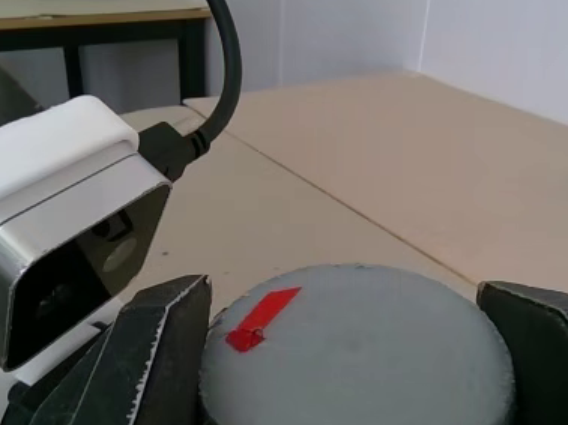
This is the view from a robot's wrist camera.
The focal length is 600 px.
How far back from the lens is pixel (170, 358)?
Answer: 2.9 in
What's the z-distance of pixel (319, 217) from the camera?
Answer: 19.2 in
How far away from the viewer does pixel (208, 364) sit?
Answer: 3.5 in
